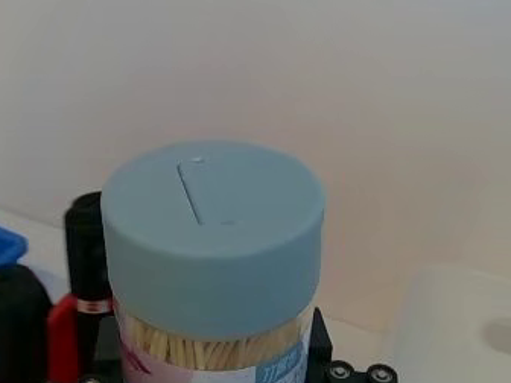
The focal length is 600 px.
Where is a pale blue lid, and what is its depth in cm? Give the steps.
Location: (210, 222)
Edges: (105, 240), (320, 240)
Size in the image = 320 − 105 = 215 px
Physical size ≈ 4.2 cm
Depth = focal length × physical size / size in the image = 600 × 4.2 / 215 = 11.7 cm
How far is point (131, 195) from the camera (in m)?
0.123
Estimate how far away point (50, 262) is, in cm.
60.1
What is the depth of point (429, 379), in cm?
44.8
